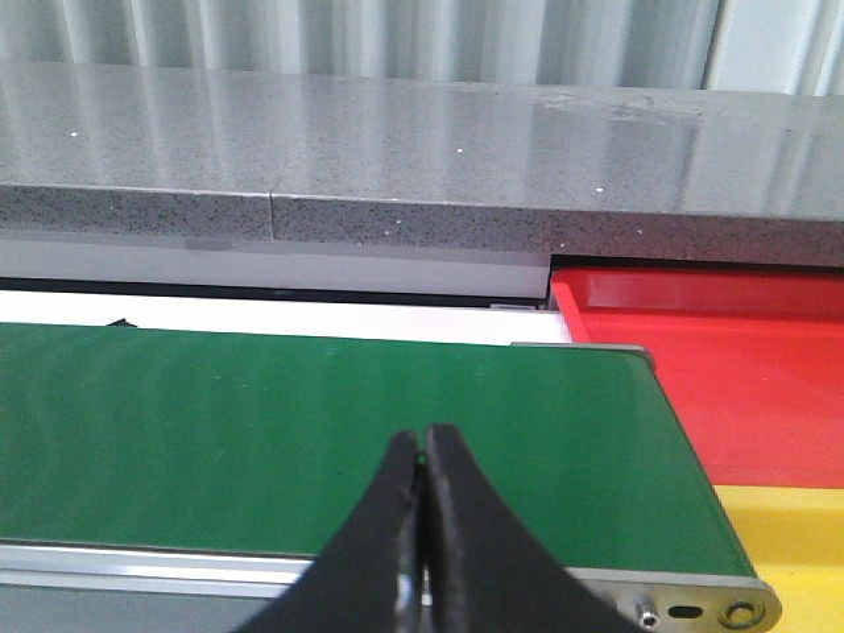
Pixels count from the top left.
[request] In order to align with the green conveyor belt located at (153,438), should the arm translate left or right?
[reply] Left
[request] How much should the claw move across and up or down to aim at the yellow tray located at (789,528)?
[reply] Right by 0.174 m, down by 0.141 m
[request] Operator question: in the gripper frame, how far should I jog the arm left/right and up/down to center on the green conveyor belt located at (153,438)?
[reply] Left by 0.119 m, down by 0.085 m
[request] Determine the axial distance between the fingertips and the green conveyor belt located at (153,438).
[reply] 0.146 m
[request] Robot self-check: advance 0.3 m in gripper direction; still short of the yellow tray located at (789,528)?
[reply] No
